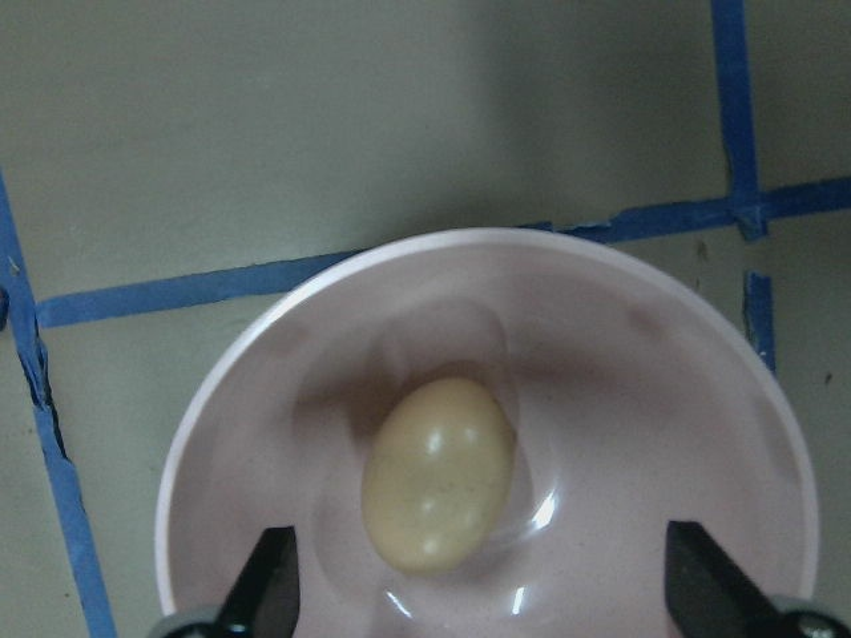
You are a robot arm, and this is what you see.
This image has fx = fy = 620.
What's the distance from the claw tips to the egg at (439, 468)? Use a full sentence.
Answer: The distance separating the egg at (439, 468) from the fingertips is 2.4 cm.
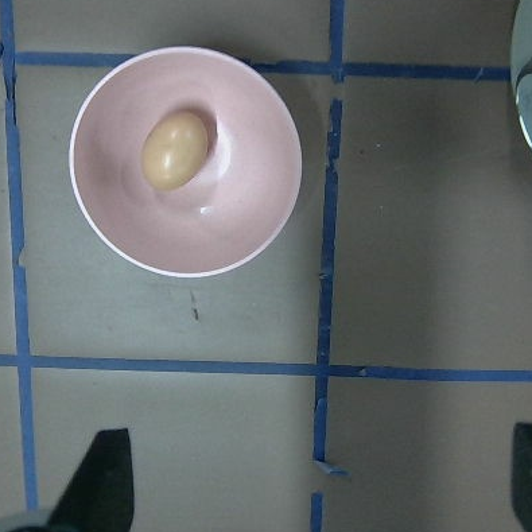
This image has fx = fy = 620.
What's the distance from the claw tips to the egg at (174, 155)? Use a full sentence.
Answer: The distance separating the egg at (174, 155) from the fingertips is 30.2 cm.
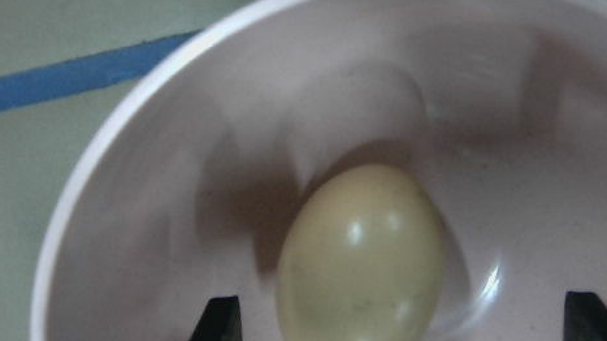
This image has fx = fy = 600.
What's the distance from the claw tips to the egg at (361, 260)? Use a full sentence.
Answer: The distance separating the egg at (361, 260) from the fingertips is 2.4 cm.
